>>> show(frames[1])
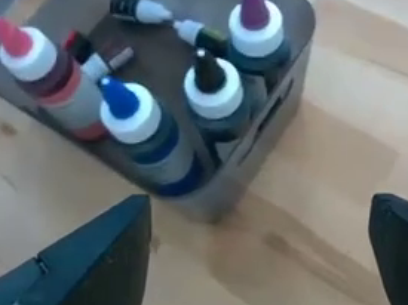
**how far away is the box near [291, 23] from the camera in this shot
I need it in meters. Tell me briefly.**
0.258 m, roughly.

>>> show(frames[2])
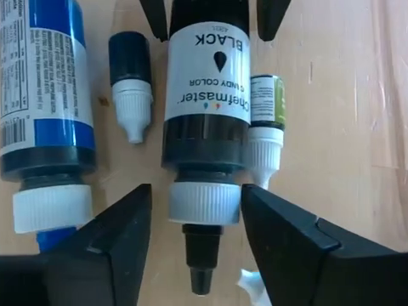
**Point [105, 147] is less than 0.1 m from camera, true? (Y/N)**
N

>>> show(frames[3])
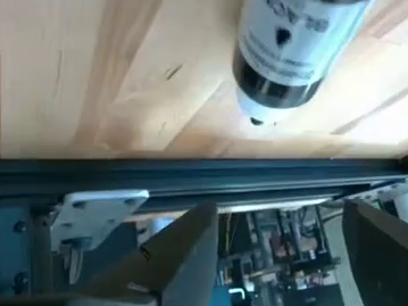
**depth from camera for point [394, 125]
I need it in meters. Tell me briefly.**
Approximately 0.274 m.

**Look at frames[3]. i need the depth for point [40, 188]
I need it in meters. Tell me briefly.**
About 0.219 m from the camera.

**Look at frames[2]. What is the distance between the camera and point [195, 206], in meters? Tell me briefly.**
I'd estimate 0.093 m.

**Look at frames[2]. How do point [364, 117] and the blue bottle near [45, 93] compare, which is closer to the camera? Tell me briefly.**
The blue bottle near [45, 93].

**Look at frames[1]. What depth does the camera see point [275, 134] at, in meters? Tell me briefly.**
Depth: 0.306 m.

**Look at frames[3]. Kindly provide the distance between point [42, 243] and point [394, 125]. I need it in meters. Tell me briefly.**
Close to 0.255 m.

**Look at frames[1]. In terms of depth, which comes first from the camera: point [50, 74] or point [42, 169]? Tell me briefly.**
I'd say point [50, 74].

